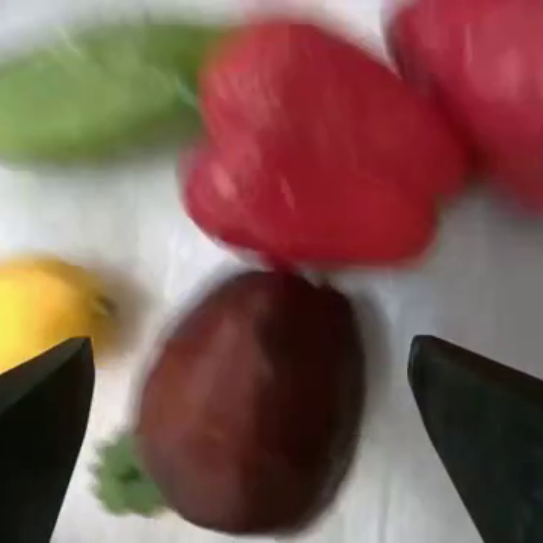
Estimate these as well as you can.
Which sideways direction, right or left, would not bring the gripper nearer to the lemon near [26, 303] as the camera sees it?
a: right
b: left
-> a: right
Scanning the image from left to right, would you reach the lemon before or after the gripper?
a: after
b: before
-> b: before
Suppose the image is a map with north at the top. Is the red fruit near [328, 168] north of the lemon?
a: yes
b: no
-> a: yes
A caption banner slides in from one edge of the photo. From which edge, bottom or top, must it come to cover the lemon before the red fruit near [328, 168]?
a: bottom
b: top
-> a: bottom
